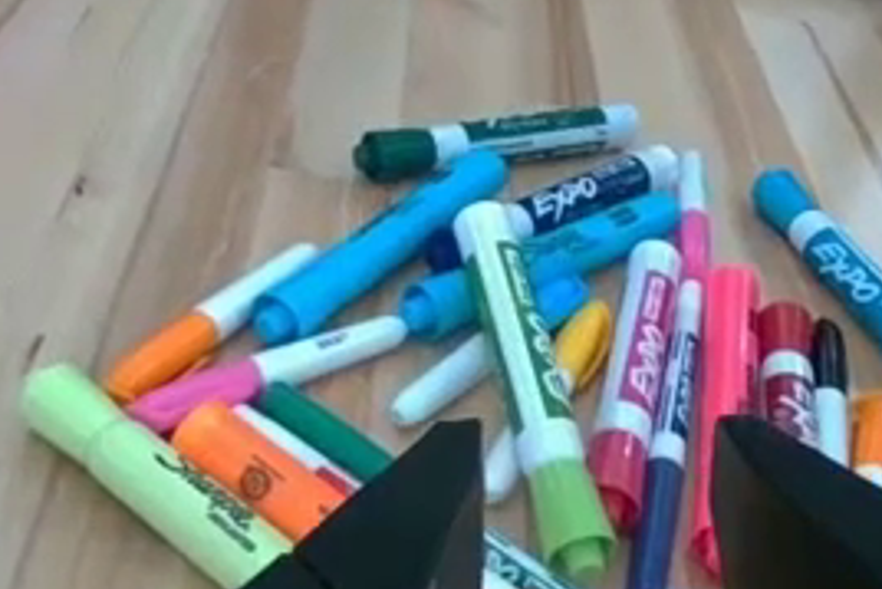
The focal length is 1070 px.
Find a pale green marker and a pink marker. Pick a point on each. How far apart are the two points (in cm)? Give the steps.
Pale green marker: at (574, 528), depth ≈ 25.9 cm
Pink marker: at (317, 357), depth ≈ 30.0 cm
Offset across the image ≈ 8.0 cm
Depth offset = 30.0 - 25.9 = 4.1 cm
Straight-line distance = √(offset across the image² + depth offset²) = √(8.0² + 4.1²) = 9.0 cm
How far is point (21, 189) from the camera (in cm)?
34.0
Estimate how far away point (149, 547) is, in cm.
25.3
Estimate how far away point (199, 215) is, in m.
0.350
